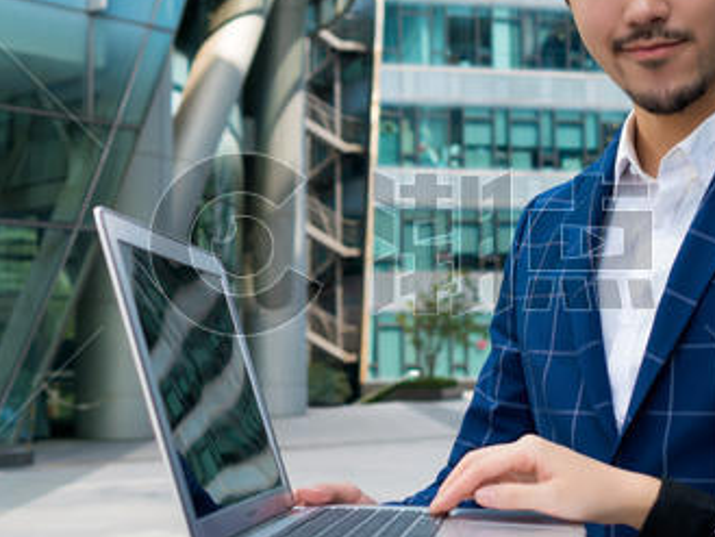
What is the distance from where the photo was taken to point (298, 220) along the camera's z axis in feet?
95.7

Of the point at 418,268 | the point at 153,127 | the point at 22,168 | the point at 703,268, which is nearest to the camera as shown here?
the point at 703,268

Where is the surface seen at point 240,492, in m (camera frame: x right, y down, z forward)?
(-0.15, 0.28, 1.48)

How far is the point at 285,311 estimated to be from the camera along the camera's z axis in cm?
2742

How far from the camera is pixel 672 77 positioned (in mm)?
1823

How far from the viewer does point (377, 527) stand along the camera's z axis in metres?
1.36

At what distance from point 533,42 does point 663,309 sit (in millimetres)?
38402

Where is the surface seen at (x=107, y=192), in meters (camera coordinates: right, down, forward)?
(-3.44, -1.06, 16.27)

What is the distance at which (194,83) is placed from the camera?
808 inches

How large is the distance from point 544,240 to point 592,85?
38.0 metres

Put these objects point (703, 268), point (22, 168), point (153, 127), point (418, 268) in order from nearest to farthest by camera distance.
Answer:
point (703, 268)
point (22, 168)
point (153, 127)
point (418, 268)

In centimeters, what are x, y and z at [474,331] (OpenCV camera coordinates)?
(385, 204, 3848)

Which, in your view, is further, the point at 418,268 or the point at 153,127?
the point at 418,268

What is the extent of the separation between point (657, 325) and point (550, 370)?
208 millimetres

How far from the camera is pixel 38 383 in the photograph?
52.5 feet

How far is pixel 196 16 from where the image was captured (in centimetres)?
2096

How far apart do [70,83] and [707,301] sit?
14.4m

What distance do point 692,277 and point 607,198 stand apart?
366 mm

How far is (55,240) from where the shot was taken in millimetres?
15383

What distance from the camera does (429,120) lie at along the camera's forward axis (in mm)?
39623

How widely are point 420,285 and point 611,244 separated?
34.6 m

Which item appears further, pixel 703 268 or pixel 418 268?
pixel 418 268
